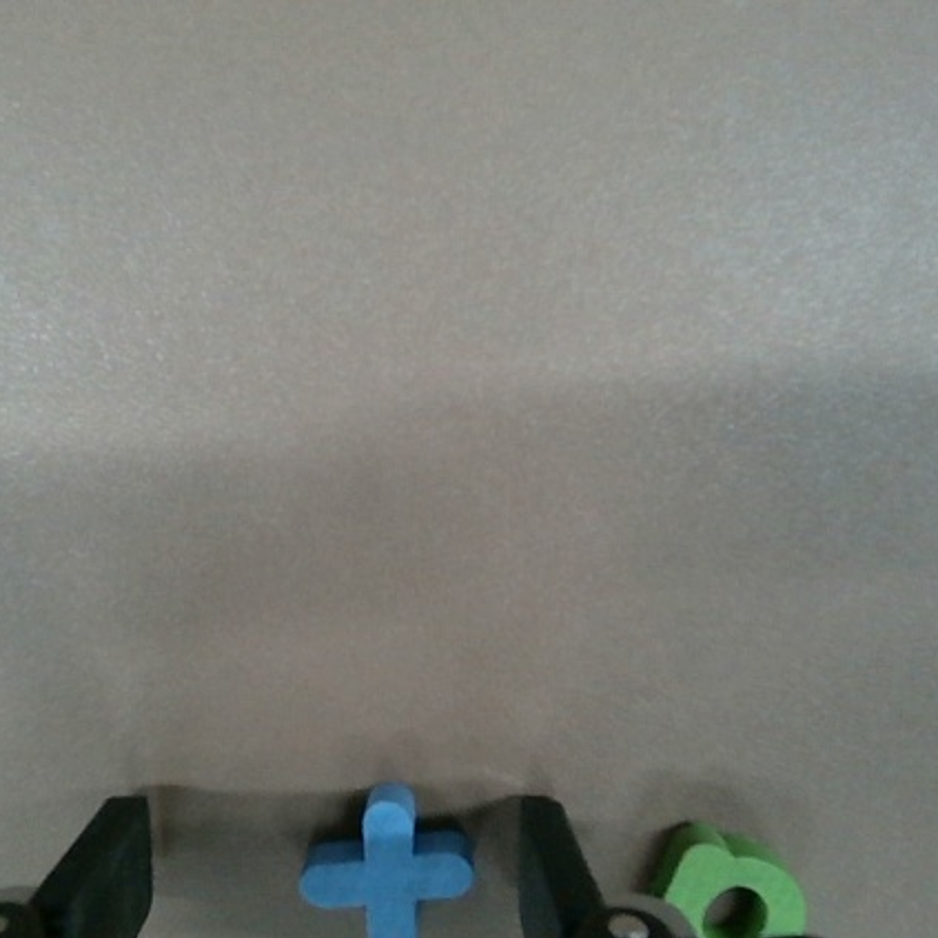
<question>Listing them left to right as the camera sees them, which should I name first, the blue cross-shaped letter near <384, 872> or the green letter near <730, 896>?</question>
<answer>the blue cross-shaped letter</answer>
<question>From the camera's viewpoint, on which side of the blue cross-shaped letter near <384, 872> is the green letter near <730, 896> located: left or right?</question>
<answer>right</answer>
